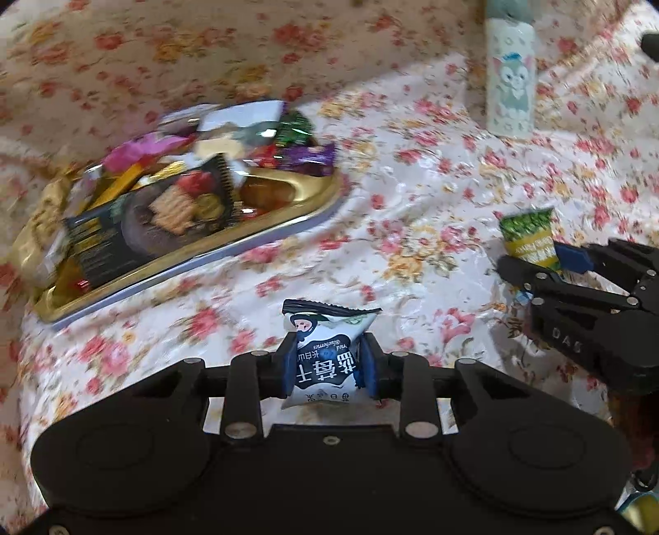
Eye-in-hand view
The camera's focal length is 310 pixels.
Tell me the distance from the viewpoint to point <208, 173>. -> 19.7 cm
Of point <438, 180> and point <191, 172>, which has the smaller depth? -> point <191, 172>
checking depth order, point <211, 382> or point <181, 237> nearer the camera? -> point <211, 382>
